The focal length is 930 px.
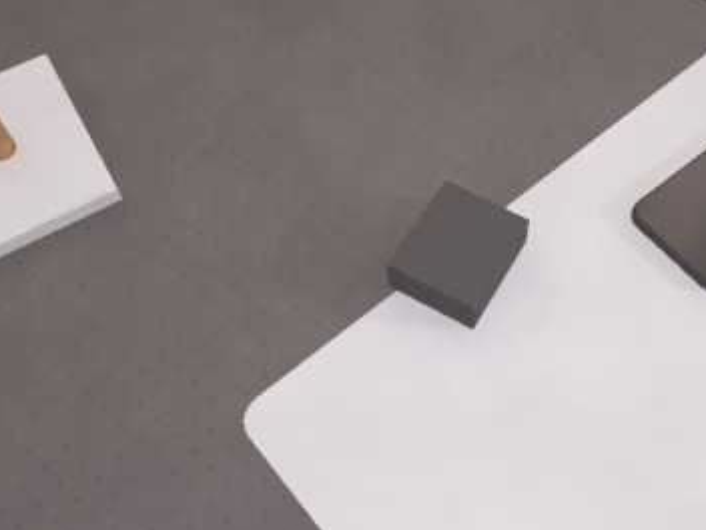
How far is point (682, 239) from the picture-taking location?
515 mm

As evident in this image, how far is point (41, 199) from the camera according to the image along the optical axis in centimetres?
55.6

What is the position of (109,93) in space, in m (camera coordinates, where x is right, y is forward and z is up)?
(-0.156, 0.610, 0.110)

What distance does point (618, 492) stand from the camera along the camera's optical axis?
46.1cm

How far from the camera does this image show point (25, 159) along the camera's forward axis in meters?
0.570

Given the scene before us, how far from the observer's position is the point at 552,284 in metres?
0.518

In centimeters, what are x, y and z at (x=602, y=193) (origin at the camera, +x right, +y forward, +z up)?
(14.9, 54.4, 4.2)

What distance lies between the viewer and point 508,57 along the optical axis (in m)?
0.600

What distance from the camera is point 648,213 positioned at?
20.67 inches

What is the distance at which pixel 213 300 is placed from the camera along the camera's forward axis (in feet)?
1.746

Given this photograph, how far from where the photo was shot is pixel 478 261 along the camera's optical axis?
49.9 cm

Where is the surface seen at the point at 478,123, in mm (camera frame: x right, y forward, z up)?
(79, 576, 89)
